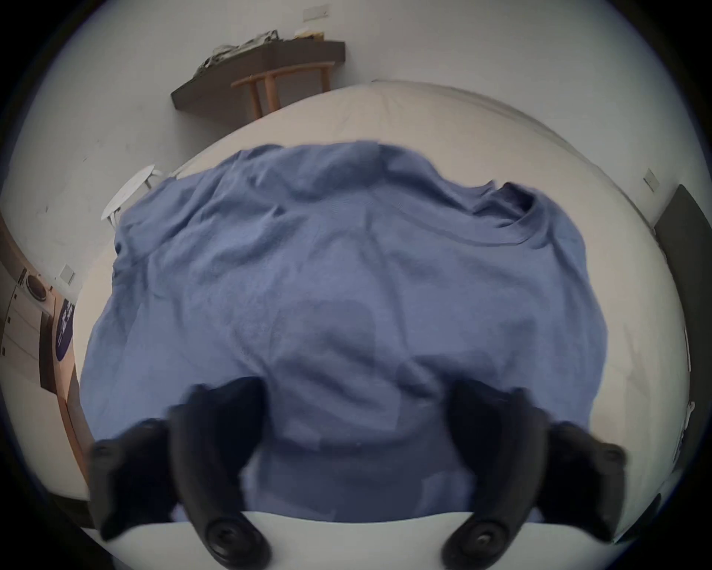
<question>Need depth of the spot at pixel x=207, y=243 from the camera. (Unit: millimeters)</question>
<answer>Around 179 mm.</answer>
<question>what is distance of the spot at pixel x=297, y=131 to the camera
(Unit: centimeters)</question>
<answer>Around 26.3 cm.</answer>
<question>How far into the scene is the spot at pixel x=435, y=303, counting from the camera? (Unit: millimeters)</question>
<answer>Around 146 mm.</answer>
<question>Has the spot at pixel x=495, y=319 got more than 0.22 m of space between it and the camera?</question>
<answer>No.</answer>
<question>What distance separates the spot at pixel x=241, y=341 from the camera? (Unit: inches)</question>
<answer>Around 5.4 in.</answer>
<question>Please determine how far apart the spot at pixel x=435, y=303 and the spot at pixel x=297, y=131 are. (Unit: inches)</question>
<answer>Around 12.5 in.</answer>
